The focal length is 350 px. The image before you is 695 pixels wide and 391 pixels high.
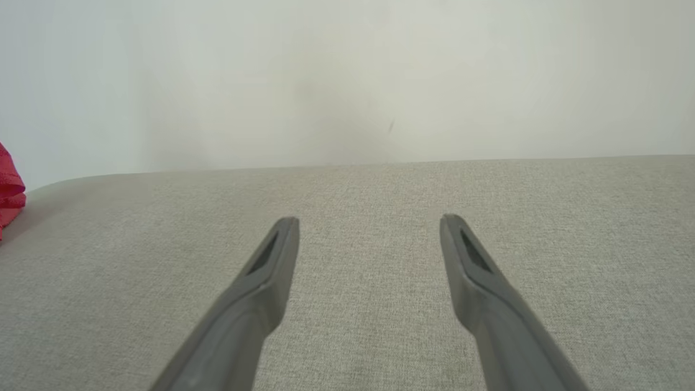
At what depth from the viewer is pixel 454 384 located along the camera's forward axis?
0.531 ft

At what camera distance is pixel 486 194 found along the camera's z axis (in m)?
0.309

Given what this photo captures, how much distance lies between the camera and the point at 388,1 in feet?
1.600

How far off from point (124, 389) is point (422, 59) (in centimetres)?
49.1

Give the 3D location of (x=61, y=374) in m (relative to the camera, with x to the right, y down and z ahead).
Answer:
(-0.172, 0.107, 0.215)

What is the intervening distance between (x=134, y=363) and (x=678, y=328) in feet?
1.003

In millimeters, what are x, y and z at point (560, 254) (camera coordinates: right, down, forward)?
(144, 39, 224)

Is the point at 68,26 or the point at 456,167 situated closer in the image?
the point at 456,167

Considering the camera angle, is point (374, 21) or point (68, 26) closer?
point (374, 21)

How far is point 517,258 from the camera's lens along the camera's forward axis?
227 mm

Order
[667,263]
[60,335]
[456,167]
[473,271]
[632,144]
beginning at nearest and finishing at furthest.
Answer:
1. [473,271]
2. [667,263]
3. [60,335]
4. [456,167]
5. [632,144]

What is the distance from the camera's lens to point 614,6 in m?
0.415

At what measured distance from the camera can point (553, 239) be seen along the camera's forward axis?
0.781ft

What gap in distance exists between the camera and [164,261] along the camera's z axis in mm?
293

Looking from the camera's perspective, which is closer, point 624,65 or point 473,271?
point 473,271

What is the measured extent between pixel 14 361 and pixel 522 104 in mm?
588

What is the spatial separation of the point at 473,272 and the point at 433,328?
0.123m

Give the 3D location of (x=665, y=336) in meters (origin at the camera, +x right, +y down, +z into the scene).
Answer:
(0.165, 0.073, 0.160)

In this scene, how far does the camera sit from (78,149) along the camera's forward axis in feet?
2.513

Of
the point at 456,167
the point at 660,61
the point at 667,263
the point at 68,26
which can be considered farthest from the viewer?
the point at 68,26

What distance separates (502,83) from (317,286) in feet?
1.357

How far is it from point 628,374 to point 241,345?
0.599 ft

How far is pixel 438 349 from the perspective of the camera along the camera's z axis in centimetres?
17.9
